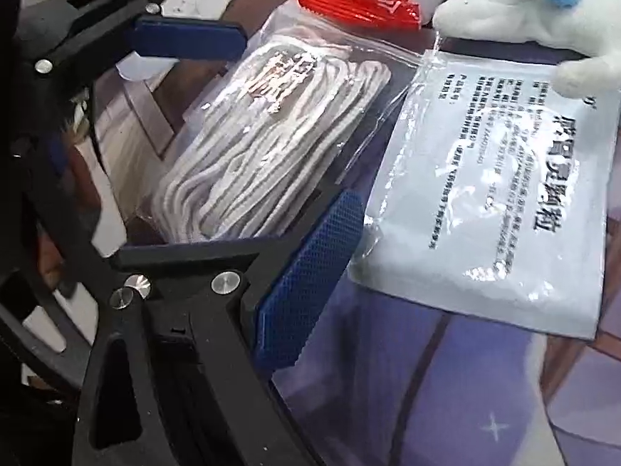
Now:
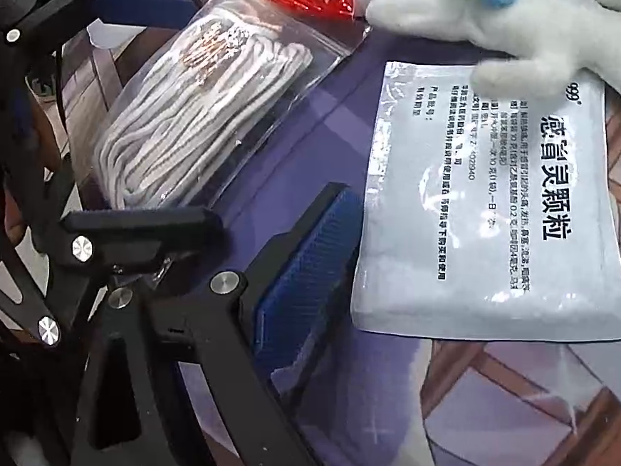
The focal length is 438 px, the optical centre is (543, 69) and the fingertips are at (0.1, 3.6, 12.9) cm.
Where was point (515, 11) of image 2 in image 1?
[580, 10]
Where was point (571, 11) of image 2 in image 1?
out of view
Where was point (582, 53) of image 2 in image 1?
out of view
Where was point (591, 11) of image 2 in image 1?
out of view
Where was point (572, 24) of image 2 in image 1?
out of view
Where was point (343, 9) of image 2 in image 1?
[410, 18]
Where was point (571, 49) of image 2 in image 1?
out of view
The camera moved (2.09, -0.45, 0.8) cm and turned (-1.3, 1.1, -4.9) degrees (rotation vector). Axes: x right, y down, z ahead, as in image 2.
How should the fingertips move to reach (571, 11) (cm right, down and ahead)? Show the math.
Same point in image 1: out of view, so can't triangulate
Depth ≈ 13.1 cm
Right of the camera = (x − centre x) × depth ÷ focal length = (571 − 543) × 13.1 ÷ 438 = 0.8 cm
Down from the camera = (y − centre y) × depth ÷ focal length = (11 − 69) × 13.1 ÷ 438 = -1.7 cm
From the fingertips = (right, down, depth) − fingertips = (0.8, -1.7, 13.1) − (0.1, 3.6, 12.9) = (0.7, -5.3, 0.2) cm
Is that point where the fingertips would close? no
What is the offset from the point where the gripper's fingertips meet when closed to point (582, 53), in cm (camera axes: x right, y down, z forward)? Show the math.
Same point in image 1: out of view, so can't triangulate
Depth ≈ 12.7 cm
Right of the camera = (x − centre x) × depth ÷ focal length = (582 − 543) × 12.7 ÷ 438 = 1.1 cm
Down from the camera = (y − centre y) × depth ÷ focal length = (53 − 69) × 12.7 ÷ 438 = -0.5 cm
From the fingertips = (right, down, depth) − fingertips = (1.1, -0.5, 12.7) − (0.1, 3.6, 12.9) = (1.0, -4.1, -0.2) cm
Is that point where the fingertips would close? no
